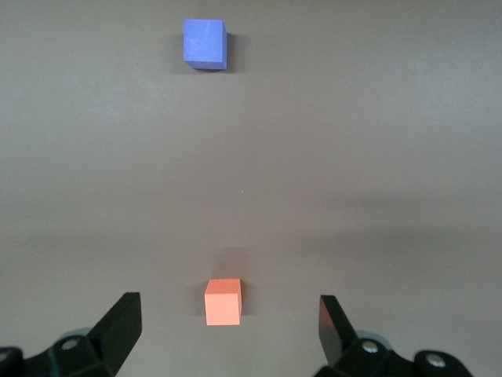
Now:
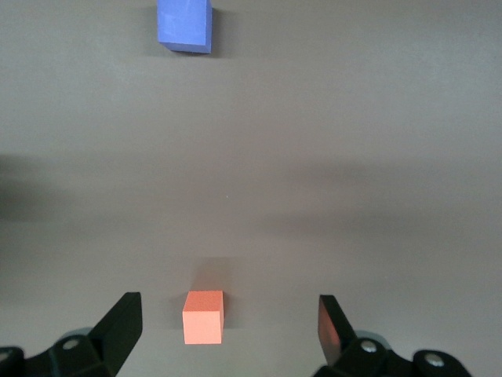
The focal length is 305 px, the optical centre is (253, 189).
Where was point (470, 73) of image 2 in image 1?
[452, 76]
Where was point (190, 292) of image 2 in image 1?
[210, 280]
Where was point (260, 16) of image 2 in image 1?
[267, 37]
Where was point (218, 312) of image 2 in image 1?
[236, 295]
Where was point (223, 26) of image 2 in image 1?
[237, 47]
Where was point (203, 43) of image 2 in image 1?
[220, 60]
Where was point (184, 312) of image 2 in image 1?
[206, 295]
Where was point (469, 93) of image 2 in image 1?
[453, 94]
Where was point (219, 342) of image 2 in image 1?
[237, 323]
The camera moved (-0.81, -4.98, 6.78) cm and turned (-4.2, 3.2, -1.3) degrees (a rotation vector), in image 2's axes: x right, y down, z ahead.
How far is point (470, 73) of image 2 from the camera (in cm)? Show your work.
Match in image 1: (452, 76)
Lens distortion: small
Corrected for the turn = (452, 76) rotated by (4.2, -3.2, 1.3) degrees = (437, 59)
Disparity in x = 437 - 470 = -33 px
Pixels from centre = 437 - 253 = 184 px
Depth = (focal length × move right - pixels from centre × move ahead) / disparity = (305 × (-0.81) - 184 × 6.78) / (-33) = (-247.05 - 1247.52) / (-33) = -1494.57 / (-33) = 45.3 cm
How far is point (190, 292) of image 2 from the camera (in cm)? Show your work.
Match in image 1: (210, 280)
Lens distortion: small
Corrected for the turn = (210, 280) rotated by (4.2, -3.2, 1.3) degrees = (192, 256)
Disparity in y = 256 - 292 = -36 px
Pixels from centre = 256 - 189 = 67 px
Depth = (focal length × move down - pixels from centre × move ahead) / disparity = (305 × (-4.98) - 67 × 6.78) / (-36) = (-1518.9 - 454.26) / (-36) = -1973.16 / (-36) = 54.8 cm
